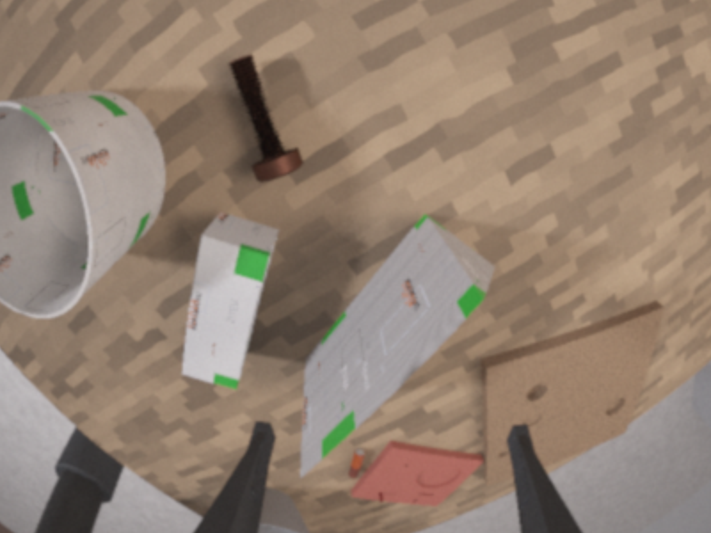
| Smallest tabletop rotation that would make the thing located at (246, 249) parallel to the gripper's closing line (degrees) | 68 |
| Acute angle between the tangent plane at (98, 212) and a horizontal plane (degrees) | 89 |
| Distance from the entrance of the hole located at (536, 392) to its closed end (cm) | 1 |
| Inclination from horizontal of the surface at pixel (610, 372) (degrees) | 0 |
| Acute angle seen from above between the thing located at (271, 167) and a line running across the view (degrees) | 72 |
